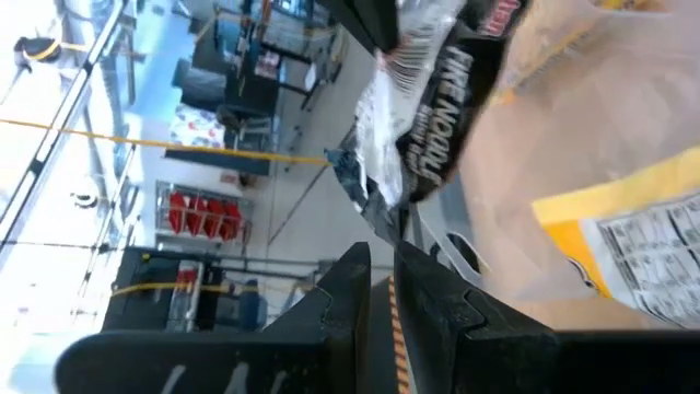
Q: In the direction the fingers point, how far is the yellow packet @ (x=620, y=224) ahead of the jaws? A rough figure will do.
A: approx. 2 cm
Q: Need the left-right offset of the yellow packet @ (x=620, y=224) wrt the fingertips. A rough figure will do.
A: 9 cm right
